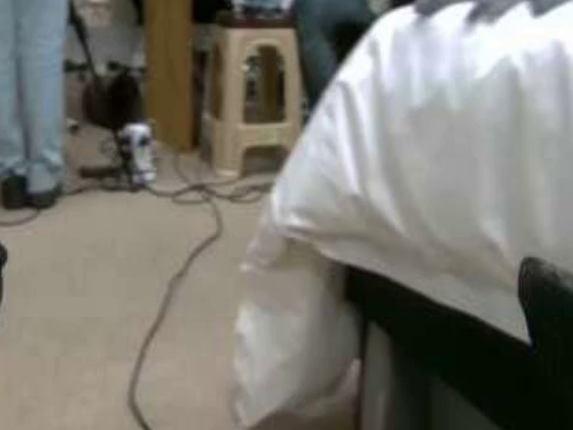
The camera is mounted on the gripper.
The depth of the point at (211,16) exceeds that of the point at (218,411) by 5ft.
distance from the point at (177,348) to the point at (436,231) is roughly 2ft
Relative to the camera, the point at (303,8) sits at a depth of 8ft.
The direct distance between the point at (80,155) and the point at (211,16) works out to 2ft.
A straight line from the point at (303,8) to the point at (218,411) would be 6ft long.
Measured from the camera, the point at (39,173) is 6ft away.
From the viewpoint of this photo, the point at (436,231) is 2ft away.
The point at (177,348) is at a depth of 4ft.
